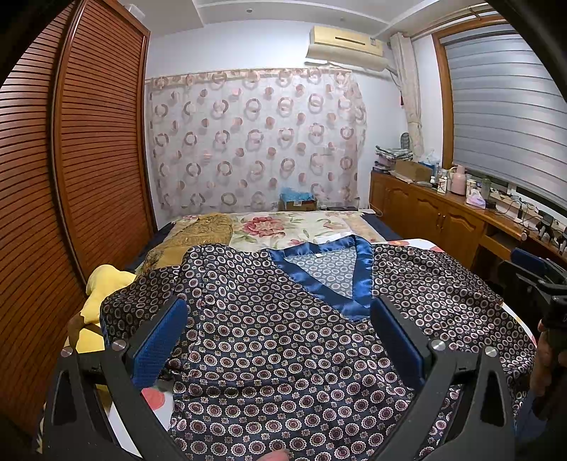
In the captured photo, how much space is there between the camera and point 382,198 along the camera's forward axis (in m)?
1.955

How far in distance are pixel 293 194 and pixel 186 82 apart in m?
1.508

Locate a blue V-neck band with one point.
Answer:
(354, 283)

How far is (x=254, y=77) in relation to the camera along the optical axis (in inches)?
62.88

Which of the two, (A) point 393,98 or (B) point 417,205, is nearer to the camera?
(B) point 417,205

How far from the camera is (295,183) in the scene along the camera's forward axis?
6.734ft

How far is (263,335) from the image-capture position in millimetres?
257

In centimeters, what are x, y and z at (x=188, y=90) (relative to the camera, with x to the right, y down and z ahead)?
(-82.9, -136.0, 155.6)

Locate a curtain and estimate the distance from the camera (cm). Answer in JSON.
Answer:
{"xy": [255, 141], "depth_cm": 185.9}

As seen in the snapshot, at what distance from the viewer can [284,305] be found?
313 mm

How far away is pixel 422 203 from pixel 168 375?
1786 millimetres

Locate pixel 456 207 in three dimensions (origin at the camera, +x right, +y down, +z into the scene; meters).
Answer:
(1.170, -0.203, 1.080)

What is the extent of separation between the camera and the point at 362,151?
1.986 m

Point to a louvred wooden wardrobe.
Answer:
(71, 170)

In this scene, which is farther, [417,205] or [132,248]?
[417,205]

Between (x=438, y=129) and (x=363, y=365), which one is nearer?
(x=363, y=365)

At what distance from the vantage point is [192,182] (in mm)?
1920

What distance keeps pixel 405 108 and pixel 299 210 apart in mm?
1550

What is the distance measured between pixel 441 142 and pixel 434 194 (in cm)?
65.7

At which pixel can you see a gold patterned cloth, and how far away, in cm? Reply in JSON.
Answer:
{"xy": [198, 233], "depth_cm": 41.3}

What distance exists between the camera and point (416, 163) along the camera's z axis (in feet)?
5.015
